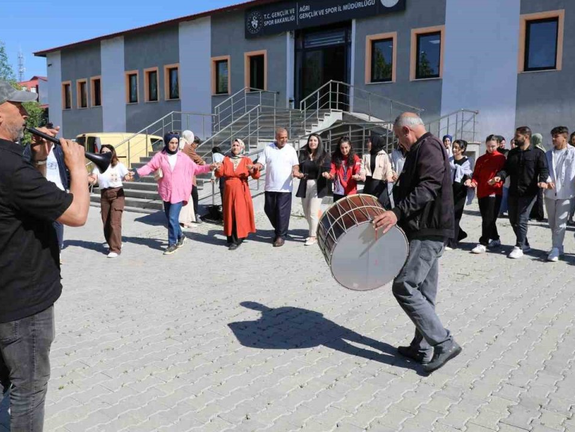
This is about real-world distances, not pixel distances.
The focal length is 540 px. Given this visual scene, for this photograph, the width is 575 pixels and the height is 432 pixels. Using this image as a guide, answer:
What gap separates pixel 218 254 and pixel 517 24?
36.9 feet

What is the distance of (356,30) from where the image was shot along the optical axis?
18.0m

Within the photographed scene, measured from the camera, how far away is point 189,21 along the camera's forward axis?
907 inches

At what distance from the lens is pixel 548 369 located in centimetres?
416

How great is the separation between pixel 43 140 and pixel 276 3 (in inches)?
715

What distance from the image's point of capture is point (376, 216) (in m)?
3.82

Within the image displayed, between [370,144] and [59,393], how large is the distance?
264 inches

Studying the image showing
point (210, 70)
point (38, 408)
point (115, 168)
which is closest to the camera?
point (38, 408)

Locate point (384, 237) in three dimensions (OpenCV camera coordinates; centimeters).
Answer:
(68, 15, 383)

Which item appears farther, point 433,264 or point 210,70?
point 210,70

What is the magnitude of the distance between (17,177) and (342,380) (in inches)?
103

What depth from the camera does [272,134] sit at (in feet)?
56.0

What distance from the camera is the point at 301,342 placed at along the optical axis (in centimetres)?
472

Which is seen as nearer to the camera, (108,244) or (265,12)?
(108,244)

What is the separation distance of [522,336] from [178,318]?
3.23 meters

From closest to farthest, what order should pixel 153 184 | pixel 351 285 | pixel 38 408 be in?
pixel 38 408 → pixel 351 285 → pixel 153 184

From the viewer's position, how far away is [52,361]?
424 cm

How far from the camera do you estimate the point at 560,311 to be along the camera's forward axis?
5.64 m

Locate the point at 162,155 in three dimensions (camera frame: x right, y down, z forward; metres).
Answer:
(-1.99, -0.96, 8.65)

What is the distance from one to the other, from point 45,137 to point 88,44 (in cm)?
2816

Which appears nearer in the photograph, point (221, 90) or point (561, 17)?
point (561, 17)

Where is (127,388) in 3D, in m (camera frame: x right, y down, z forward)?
(-1.12, 1.20, 3.80)

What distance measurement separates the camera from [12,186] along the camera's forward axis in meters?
2.36
